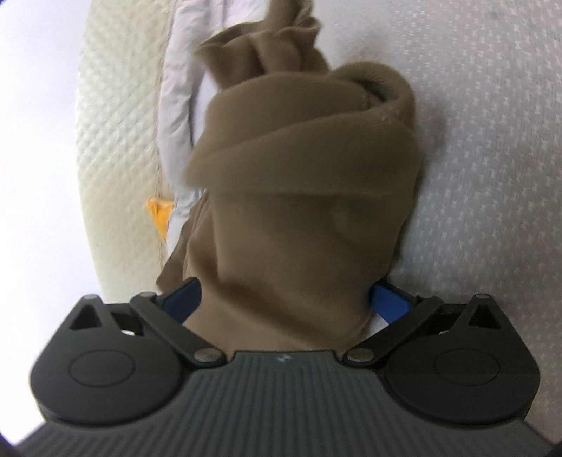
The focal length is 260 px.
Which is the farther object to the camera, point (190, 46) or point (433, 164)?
point (190, 46)

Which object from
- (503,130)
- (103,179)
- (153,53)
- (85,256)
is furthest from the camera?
(85,256)

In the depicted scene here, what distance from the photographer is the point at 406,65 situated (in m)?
0.123

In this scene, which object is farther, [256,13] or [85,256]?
[85,256]

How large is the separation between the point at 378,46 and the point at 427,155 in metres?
0.086

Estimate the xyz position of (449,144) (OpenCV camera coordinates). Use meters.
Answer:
(0.080, -0.036, 0.106)

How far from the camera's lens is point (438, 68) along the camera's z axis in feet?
0.341

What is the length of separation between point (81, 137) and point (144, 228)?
0.488 metres

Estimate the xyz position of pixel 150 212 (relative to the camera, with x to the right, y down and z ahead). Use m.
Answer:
(-0.551, -0.024, 0.966)

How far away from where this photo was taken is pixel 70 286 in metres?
1.017

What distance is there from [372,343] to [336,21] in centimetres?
22.9

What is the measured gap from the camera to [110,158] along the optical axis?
0.855 meters

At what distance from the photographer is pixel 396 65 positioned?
0.129 m

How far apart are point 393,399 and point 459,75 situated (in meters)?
0.137

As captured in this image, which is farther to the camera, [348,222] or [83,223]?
[83,223]

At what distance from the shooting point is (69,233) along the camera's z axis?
0.939 meters

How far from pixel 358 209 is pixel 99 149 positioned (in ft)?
3.576

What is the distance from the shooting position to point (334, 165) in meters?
0.092

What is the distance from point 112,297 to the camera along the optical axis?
1.093 metres

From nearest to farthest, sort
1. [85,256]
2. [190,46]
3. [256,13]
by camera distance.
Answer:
[256,13] < [190,46] < [85,256]

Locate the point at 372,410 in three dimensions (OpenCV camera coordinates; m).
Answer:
(0.017, 0.038, 0.039)

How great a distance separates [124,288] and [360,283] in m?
1.335

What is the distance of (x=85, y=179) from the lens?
0.845 m
